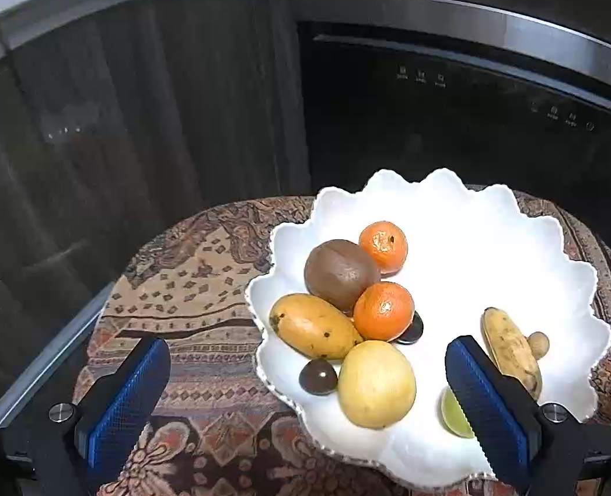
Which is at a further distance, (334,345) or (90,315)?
(90,315)

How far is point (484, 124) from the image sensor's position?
433 mm

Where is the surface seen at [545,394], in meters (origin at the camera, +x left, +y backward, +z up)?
(-0.183, -0.213, -0.113)

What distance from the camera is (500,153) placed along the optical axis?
445 mm

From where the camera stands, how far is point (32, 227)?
0.298 meters

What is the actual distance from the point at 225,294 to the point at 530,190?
0.444 m

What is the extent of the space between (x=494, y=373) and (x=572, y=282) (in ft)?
0.788

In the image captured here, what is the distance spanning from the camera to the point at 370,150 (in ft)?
1.877

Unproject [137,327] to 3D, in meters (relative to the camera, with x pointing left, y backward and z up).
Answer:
(0.162, -0.315, -0.078)

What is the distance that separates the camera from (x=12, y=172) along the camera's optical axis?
257 millimetres

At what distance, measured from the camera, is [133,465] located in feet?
0.715

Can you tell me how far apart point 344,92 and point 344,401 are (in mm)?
459

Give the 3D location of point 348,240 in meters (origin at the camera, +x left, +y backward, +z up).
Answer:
(-0.036, -0.302, 0.006)

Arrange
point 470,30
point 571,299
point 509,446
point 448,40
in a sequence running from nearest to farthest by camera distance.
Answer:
point 509,446, point 571,299, point 470,30, point 448,40

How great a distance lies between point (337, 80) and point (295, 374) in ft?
1.463

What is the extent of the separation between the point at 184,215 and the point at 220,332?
0.255m

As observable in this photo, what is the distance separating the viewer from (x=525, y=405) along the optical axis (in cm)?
7.1

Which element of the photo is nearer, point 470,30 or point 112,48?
point 112,48

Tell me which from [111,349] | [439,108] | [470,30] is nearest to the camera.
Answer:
[111,349]

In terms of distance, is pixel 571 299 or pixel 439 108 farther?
pixel 439 108

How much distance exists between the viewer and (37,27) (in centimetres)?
21.5

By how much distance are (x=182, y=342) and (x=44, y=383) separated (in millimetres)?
250

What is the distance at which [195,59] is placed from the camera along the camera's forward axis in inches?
15.96
